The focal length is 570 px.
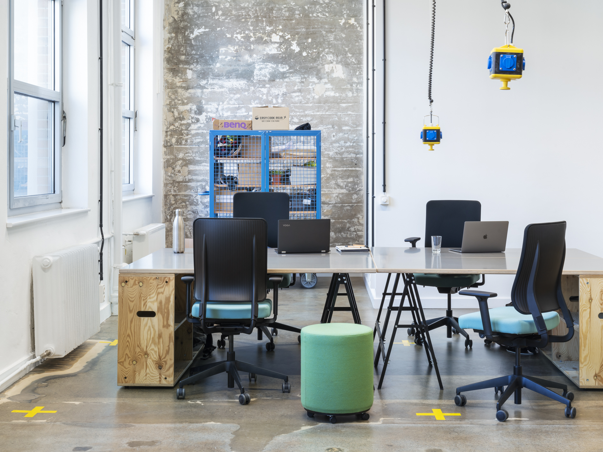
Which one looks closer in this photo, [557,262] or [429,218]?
[557,262]

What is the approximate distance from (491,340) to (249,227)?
4.86 ft

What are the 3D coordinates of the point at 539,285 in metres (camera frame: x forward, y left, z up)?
(3.11, -1.30, -0.32)

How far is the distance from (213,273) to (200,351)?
1229 millimetres

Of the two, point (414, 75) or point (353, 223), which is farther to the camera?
point (353, 223)

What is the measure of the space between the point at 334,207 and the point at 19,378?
4.44 m

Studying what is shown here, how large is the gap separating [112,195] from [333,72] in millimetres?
3315

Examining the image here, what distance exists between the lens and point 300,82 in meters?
7.28

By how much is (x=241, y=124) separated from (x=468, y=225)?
348cm

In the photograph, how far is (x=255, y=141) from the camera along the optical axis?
22.1 feet

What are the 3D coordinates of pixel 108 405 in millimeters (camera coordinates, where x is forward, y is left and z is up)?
(3285, 1098, -1022)

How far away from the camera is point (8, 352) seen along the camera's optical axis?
3.57 metres

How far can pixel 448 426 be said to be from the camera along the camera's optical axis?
296cm

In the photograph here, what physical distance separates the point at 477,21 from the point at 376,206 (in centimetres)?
206

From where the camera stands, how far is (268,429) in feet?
9.66

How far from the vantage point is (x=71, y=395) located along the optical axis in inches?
136

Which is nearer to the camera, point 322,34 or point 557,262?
point 557,262

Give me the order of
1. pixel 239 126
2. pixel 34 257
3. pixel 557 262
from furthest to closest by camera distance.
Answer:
pixel 239 126, pixel 34 257, pixel 557 262

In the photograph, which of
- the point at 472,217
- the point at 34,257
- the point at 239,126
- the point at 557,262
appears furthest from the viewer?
the point at 239,126

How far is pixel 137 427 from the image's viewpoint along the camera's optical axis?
2968 millimetres

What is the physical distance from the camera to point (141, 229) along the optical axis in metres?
6.26

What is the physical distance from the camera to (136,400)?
3366 mm

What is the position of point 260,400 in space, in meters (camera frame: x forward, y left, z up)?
(3.35, 0.24, -1.02)
